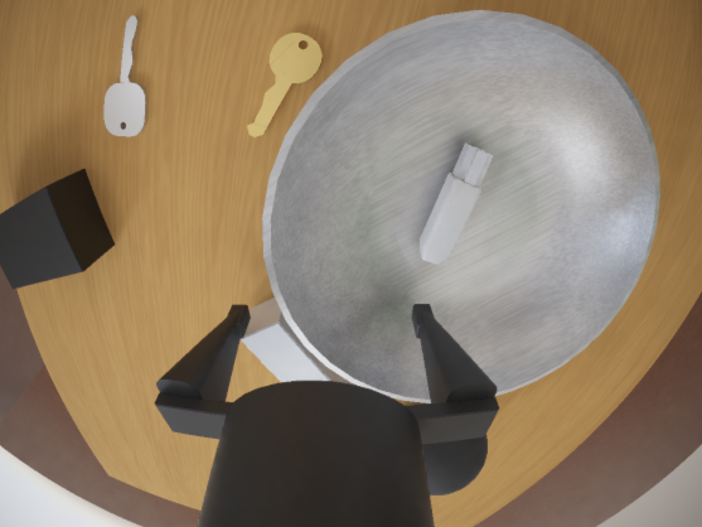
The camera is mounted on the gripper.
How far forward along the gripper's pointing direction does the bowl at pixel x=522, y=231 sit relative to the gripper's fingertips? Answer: 1.4cm
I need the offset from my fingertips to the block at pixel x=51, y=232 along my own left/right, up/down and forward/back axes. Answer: Left: 14.6cm, then up: 4.9cm, then back: 0.9cm
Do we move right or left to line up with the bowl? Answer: Right
